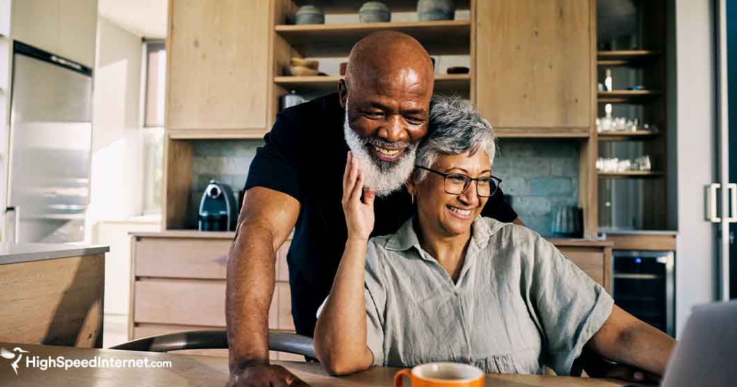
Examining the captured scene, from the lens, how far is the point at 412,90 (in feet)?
4.42

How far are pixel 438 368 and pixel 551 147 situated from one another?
3.14 m

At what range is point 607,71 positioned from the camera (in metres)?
4.21

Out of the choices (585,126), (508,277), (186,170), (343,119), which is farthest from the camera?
(186,170)

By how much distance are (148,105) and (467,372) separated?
6.36 m

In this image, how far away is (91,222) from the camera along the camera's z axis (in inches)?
211

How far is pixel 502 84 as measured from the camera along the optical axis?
3.26 meters

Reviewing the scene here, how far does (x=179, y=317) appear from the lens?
3249 mm

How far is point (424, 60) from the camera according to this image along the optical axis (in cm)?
139

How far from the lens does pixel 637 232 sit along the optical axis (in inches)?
143

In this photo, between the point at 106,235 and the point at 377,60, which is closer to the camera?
the point at 377,60

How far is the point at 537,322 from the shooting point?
49.7 inches

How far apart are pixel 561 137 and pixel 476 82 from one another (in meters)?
0.59

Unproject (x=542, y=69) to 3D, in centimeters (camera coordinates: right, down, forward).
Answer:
(101, -72, 325)

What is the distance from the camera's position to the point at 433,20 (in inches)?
131

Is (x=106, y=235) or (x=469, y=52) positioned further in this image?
(x=106, y=235)

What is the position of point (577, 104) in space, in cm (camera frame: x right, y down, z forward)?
(120, -51, 322)

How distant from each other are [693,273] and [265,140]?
10.6 ft

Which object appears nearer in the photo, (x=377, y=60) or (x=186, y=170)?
(x=377, y=60)

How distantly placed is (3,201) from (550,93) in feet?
12.5

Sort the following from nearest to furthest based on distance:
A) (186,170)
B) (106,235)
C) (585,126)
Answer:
(585,126) < (186,170) < (106,235)

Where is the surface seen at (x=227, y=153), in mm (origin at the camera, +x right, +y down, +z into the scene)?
(-970, -272, 3845)

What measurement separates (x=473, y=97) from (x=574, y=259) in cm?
109
